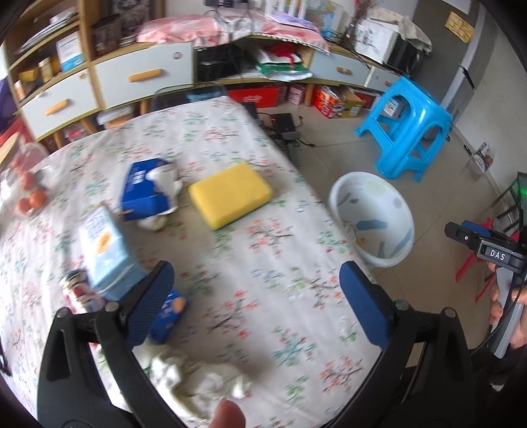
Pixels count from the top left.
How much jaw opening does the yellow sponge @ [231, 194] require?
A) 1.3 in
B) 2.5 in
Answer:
B)
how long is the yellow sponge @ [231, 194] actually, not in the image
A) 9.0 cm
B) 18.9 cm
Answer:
A)
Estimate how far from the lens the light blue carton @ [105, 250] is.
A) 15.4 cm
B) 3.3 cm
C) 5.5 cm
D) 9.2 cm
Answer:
A)
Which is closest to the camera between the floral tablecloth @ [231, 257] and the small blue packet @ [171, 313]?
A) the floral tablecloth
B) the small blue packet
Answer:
B)
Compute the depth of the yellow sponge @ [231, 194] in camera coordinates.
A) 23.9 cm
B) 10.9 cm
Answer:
A)
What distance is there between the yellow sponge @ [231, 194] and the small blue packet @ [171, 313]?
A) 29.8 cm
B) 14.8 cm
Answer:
B)
